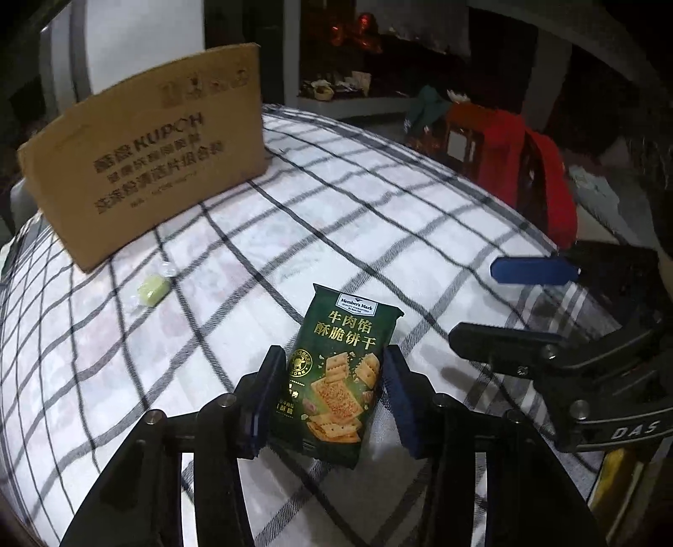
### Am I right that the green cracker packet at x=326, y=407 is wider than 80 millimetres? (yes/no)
No.

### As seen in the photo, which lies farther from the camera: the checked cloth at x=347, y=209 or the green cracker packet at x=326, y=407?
checked cloth

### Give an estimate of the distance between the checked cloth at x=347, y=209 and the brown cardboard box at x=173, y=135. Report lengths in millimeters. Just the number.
171

